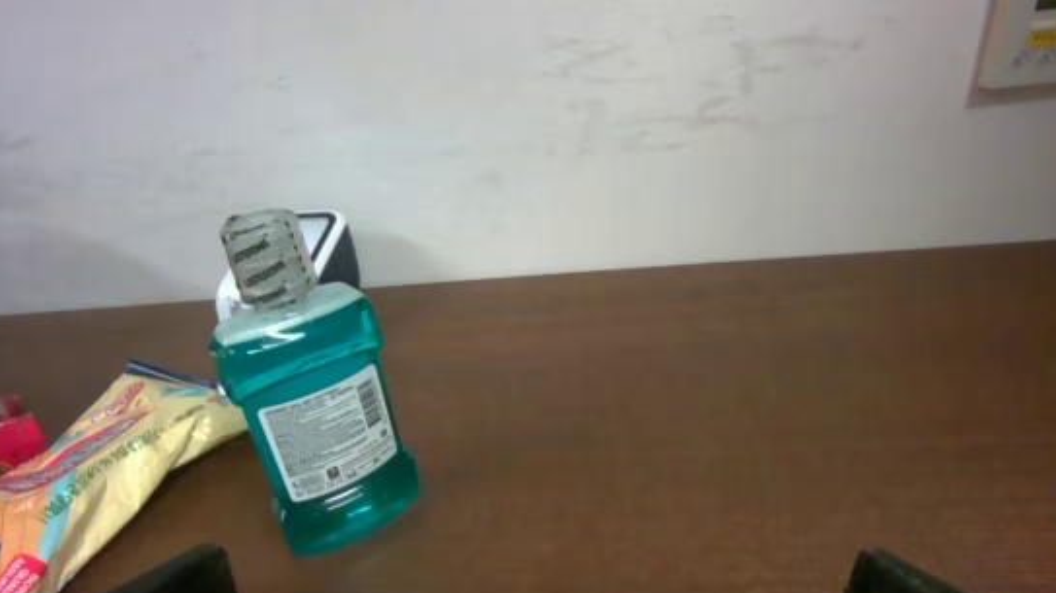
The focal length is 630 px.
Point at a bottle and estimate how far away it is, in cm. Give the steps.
Pixel: (298, 347)
Edges: (236, 401), (380, 344)
Size in the image = sqrt((380 - 236)**2 + (401 - 344)**2) = 155 px
Physical size ~ 6.9 cm
Distance from the camera = focal length * physical size / size in the image = 630 * 6.9 / 155 = 28.0 cm
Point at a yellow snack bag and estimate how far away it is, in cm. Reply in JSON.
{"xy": [12, 531], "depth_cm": 30.7}
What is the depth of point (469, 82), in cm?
54.8
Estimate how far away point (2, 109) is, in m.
0.582
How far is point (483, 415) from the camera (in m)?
0.432
